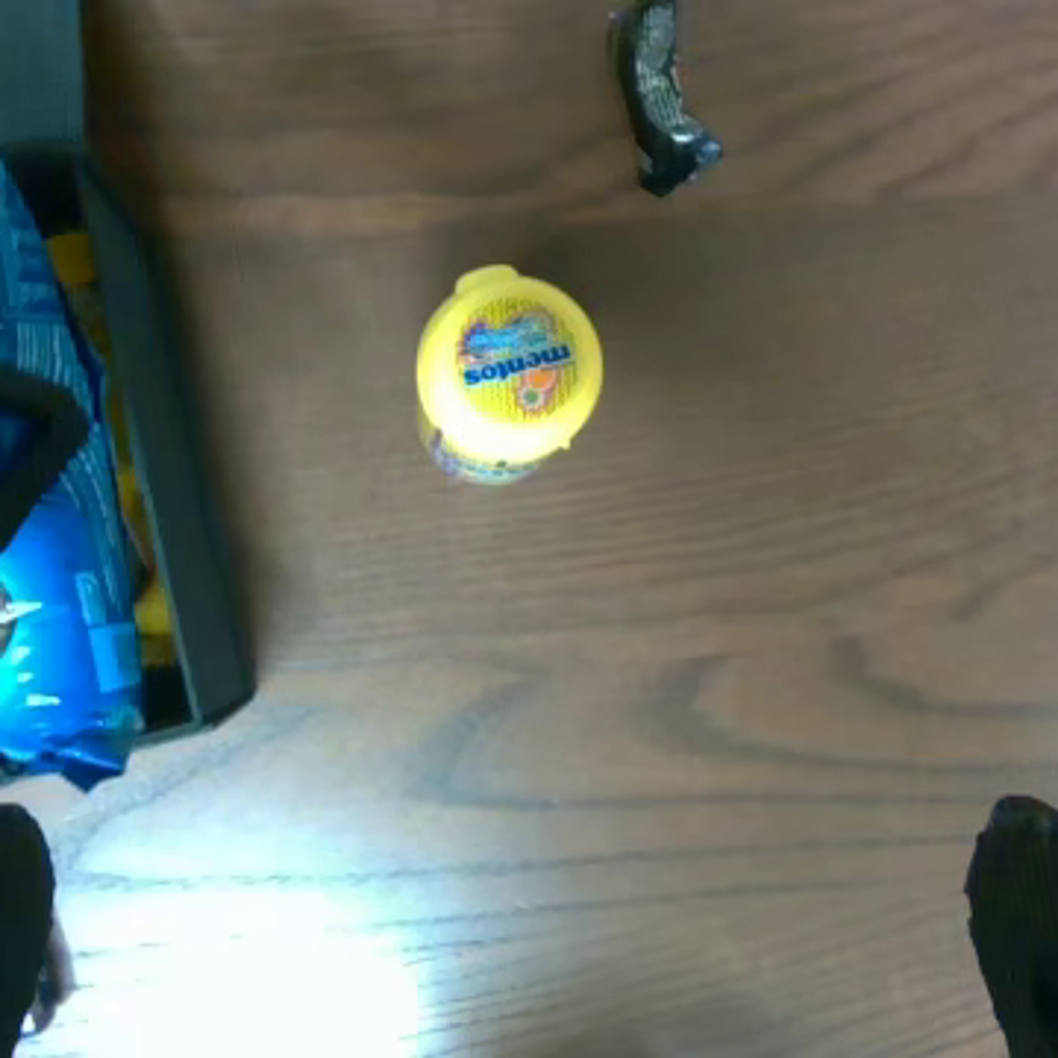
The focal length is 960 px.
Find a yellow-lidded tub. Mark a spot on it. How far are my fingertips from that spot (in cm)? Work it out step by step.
Where the fingertips would meet: pixel (500, 874), depth ≈ 9.5 cm
Yellow-lidded tub: pixel (506, 342), depth ≈ 28.4 cm
Forward = object depth - fingertip depth = 28.4 - 9.5 = 18.9 cm
Right of the fingertips ≈ 0.2 cm
Down from the fingertips ≈ -8.9 cm
Total distance = √(forward² + right² + down²) = √(18.9² + 0.2² + (-8.9)²) = 20.9 cm
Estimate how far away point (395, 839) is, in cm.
35.9
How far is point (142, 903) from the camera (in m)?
0.349
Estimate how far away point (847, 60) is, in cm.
40.4
